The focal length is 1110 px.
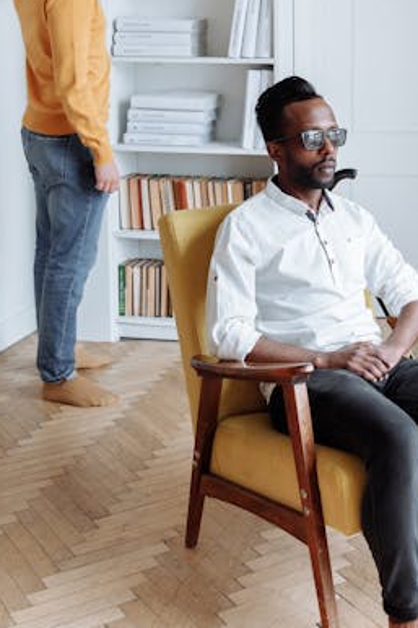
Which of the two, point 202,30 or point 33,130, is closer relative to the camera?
point 33,130

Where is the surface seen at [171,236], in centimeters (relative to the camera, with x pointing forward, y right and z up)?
(279, -9, 19)

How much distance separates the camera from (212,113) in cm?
479

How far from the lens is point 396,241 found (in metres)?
4.97

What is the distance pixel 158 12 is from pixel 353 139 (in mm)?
1045

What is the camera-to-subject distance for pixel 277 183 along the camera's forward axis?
2704 millimetres

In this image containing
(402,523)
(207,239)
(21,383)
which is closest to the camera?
(402,523)

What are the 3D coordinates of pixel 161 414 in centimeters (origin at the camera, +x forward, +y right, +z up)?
(397, -16, -35)

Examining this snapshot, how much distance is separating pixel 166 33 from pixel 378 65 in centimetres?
94

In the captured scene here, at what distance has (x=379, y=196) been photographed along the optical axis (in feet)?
16.2

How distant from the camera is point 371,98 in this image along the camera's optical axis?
15.9 ft

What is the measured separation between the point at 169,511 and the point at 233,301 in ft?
2.87

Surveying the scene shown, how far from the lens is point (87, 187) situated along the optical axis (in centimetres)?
401

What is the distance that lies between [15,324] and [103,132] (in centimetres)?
127

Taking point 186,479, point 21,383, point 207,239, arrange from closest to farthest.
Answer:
point 207,239, point 186,479, point 21,383

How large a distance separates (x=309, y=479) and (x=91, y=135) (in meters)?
1.86

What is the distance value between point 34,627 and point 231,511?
0.72 meters

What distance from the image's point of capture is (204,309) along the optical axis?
9.15 ft

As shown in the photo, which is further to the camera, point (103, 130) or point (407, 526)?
point (103, 130)

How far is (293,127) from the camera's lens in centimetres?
260

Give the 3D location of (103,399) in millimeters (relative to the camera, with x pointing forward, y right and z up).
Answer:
(4090, -380, -306)

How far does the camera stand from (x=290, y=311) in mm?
2640
